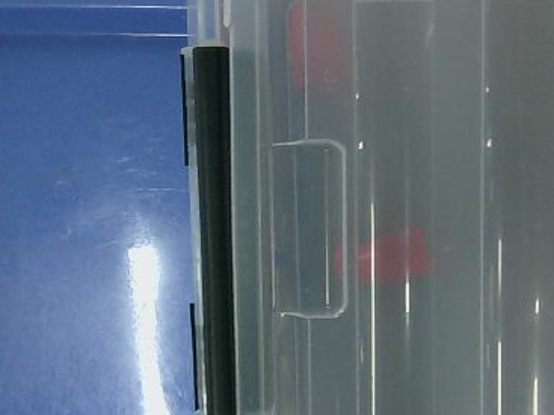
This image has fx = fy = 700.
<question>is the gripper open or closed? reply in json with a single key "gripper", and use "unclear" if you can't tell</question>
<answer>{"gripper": "unclear"}</answer>
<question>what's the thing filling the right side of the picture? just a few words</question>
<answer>a clear plastic container</answer>
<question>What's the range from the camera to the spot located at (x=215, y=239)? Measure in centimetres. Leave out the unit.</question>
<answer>32.9</answer>
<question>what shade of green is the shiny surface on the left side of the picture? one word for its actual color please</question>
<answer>blue</answer>
